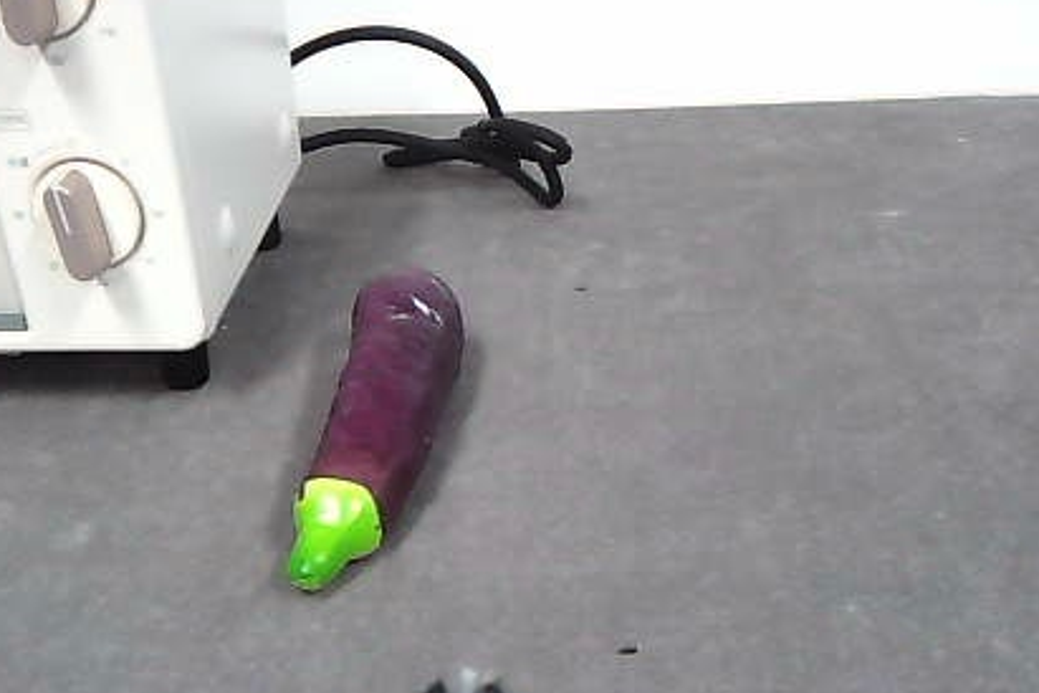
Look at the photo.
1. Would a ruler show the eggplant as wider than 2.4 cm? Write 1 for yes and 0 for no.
1
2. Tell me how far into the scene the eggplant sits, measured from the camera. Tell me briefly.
It's roughly 38.2 cm from the lens.
